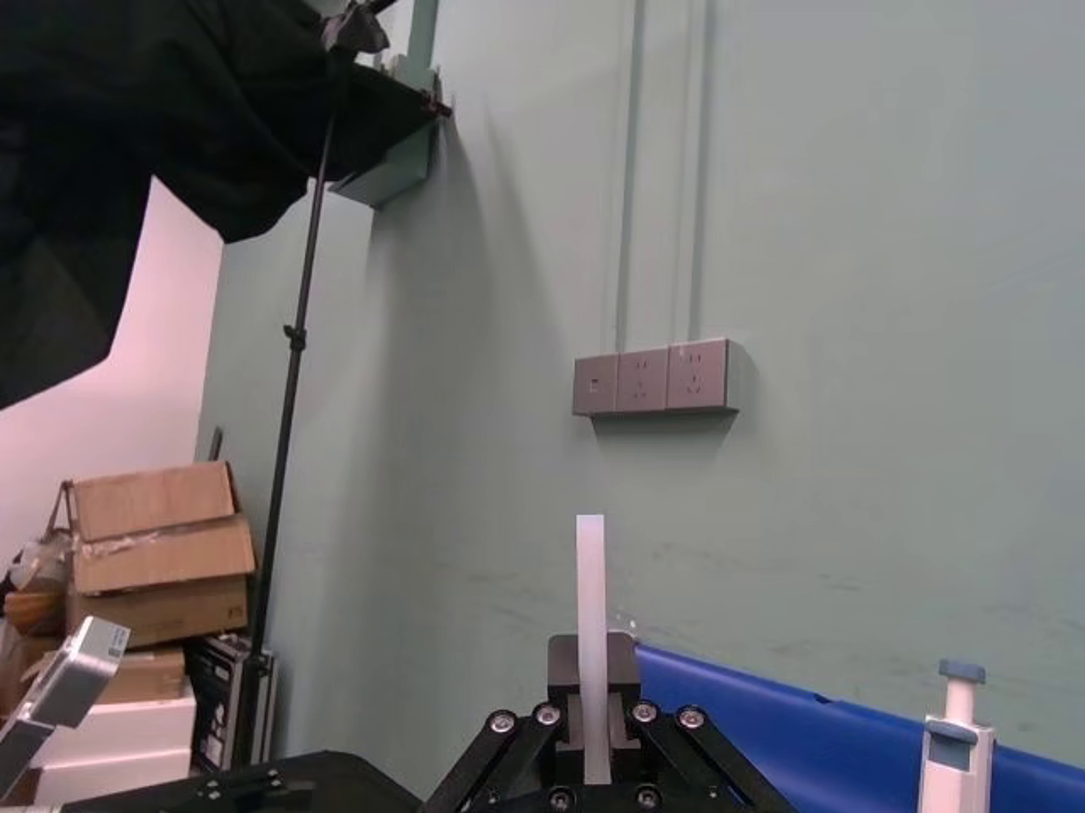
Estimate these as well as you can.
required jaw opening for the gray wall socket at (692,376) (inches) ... 3.3
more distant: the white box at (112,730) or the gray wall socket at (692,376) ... white box
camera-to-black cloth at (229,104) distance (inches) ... 42.4
